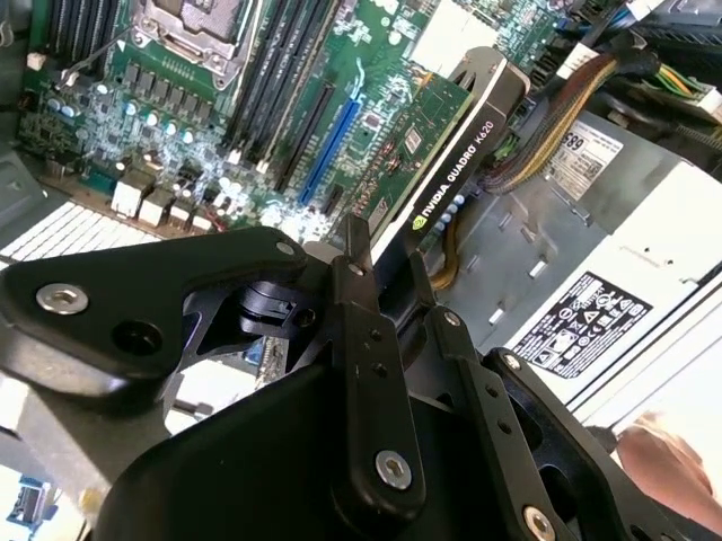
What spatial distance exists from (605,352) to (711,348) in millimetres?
340

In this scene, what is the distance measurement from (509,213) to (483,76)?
19.5 cm

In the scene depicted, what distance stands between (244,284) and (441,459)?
51 millimetres

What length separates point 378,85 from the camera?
31.5cm

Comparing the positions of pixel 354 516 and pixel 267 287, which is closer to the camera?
pixel 354 516

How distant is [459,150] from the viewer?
132 mm

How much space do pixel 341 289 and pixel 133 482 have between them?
0.061 meters

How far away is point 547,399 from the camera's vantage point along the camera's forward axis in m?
0.106

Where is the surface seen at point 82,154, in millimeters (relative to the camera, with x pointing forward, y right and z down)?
(335, -210, -87)

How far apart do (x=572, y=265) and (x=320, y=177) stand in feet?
0.635

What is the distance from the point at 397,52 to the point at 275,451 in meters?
0.298

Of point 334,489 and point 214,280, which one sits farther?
point 214,280

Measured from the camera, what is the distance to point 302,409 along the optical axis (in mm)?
75

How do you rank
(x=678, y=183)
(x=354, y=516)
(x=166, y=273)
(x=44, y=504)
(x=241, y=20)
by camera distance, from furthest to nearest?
1. (x=44, y=504)
2. (x=241, y=20)
3. (x=678, y=183)
4. (x=166, y=273)
5. (x=354, y=516)

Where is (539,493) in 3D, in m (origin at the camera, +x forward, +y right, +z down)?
(0.070, 0.029, 0.036)

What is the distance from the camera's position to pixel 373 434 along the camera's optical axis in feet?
0.221

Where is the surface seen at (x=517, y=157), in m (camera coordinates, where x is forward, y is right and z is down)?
(0.267, 0.095, -0.068)

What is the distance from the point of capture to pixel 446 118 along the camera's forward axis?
132 mm

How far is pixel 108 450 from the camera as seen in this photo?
5.9 centimetres

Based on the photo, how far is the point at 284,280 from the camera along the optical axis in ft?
0.340

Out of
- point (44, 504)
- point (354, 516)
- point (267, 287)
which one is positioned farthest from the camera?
point (44, 504)

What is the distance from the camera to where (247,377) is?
0.260 m

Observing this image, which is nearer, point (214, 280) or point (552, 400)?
point (214, 280)
